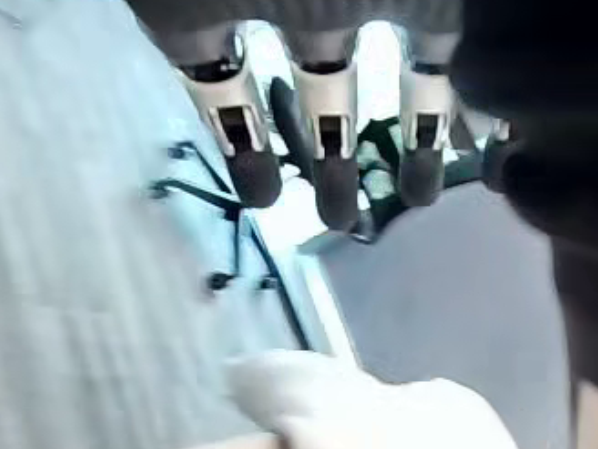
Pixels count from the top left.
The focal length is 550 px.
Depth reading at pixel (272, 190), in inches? Maybe 6.5 inches.
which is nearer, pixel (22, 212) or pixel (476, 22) It's pixel (476, 22).
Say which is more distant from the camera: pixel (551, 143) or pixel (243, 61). Looks like pixel (243, 61).
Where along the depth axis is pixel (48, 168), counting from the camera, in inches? Somewhere near 45.8 inches.
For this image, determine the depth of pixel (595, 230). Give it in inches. About 2.2 inches.
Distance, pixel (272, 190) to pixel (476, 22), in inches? I get 4.3 inches.
